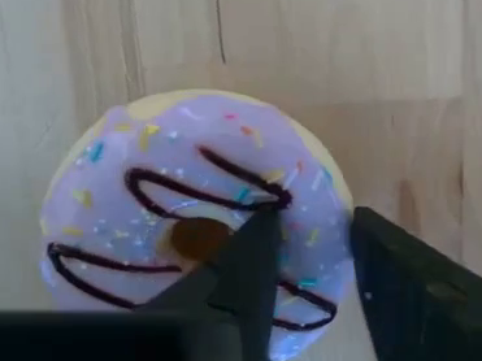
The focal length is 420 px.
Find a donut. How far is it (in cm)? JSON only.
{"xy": [192, 157], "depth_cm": 9.5}
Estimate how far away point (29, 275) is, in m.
0.132
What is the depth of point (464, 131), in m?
0.109
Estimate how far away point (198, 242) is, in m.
0.104
